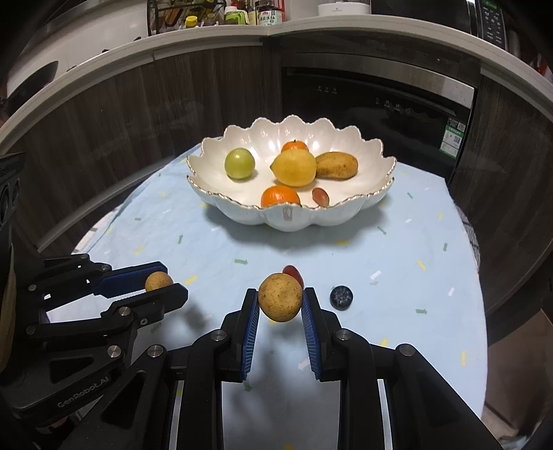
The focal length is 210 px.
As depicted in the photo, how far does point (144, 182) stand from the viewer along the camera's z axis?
332 millimetres

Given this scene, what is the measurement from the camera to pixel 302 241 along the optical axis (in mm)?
239

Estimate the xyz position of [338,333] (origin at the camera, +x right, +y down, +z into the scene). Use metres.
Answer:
(0.024, 0.039, 0.079)

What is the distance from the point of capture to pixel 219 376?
0.063 metres

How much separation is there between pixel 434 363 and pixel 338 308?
0.360 ft

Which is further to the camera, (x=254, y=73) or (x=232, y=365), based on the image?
(x=254, y=73)

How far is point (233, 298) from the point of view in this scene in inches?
7.54

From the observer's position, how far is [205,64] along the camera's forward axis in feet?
1.432

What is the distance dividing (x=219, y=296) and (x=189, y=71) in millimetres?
610

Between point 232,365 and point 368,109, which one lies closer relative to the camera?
point 232,365

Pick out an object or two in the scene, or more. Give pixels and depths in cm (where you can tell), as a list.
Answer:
- red grape (294,273)
- tan fruit (158,281): 12.3 cm
- cloth (397,242): 22.9 cm
- speckled fruit (280,297): 10.8 cm
- dark blueberry (341,297): 17.7 cm
- bowl (290,216): 18.9 cm

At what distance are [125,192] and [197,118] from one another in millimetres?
317

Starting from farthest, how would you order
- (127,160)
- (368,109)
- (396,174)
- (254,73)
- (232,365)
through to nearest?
(254,73) → (127,160) → (368,109) → (396,174) → (232,365)

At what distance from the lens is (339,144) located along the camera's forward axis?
33.9 centimetres

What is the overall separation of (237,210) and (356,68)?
1.620 ft

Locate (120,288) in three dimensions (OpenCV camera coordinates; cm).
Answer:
(-11.2, 3.5, 11.5)

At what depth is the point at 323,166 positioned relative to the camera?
299 mm

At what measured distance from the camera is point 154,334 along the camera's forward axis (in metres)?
0.159
